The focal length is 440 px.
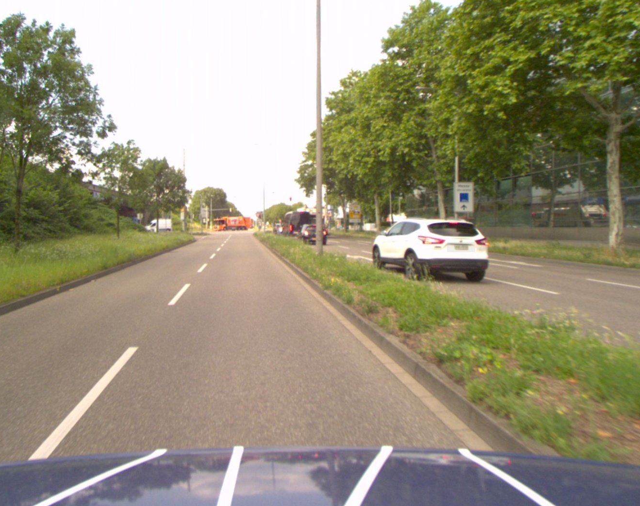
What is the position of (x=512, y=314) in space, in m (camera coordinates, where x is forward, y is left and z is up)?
(8.71, -3.29, -1.06)

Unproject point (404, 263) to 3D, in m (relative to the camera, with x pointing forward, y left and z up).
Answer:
(11.97, -2.02, -0.26)

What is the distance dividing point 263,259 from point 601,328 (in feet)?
48.1

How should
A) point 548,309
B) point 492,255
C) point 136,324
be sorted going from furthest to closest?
point 548,309 → point 492,255 → point 136,324

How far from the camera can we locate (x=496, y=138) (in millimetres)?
20035

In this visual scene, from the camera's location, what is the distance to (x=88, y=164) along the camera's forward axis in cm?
1672

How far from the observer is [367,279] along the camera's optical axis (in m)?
10.7

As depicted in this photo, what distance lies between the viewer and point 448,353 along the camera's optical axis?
511 cm

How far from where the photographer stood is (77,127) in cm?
1397

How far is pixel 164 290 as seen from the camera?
10.8 metres

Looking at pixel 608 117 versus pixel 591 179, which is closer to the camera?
pixel 608 117

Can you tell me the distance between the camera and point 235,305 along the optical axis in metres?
8.89

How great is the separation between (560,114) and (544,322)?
15126mm

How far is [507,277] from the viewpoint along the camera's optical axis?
8.69m

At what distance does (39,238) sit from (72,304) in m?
12.3

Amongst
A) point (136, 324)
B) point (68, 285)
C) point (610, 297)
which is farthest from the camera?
point (610, 297)

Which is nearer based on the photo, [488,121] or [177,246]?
[488,121]

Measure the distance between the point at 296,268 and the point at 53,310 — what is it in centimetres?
752

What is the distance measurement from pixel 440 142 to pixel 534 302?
26973 millimetres

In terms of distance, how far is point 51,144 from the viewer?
15.0m

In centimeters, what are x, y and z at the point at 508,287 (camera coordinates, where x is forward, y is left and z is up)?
(864, -319, -58)

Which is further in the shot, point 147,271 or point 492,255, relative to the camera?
point 147,271

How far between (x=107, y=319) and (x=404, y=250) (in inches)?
295
